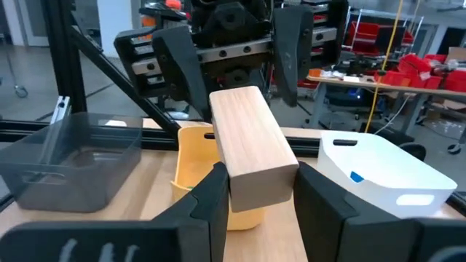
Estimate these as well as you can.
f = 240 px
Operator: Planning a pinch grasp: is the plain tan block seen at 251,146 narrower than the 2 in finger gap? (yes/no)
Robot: Yes.
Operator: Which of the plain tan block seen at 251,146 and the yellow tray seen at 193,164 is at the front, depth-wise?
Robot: The plain tan block.
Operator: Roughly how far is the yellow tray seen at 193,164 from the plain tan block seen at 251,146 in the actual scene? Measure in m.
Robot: 0.365 m.
